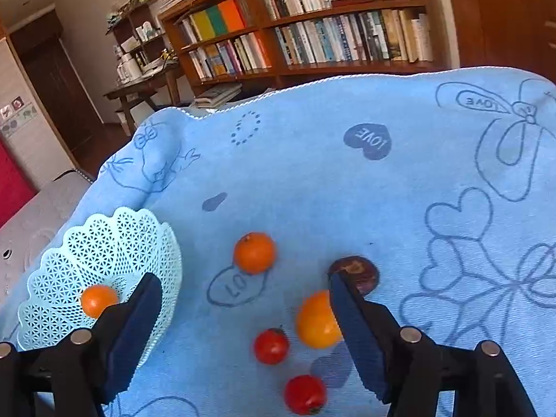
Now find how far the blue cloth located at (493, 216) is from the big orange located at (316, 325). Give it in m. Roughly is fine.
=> about 0.19 m
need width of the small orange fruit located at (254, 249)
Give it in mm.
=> about 38 mm
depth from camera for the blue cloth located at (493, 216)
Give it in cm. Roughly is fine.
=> about 20 cm
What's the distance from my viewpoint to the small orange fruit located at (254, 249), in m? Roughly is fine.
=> about 0.26 m
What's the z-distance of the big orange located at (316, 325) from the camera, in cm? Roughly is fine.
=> about 19 cm
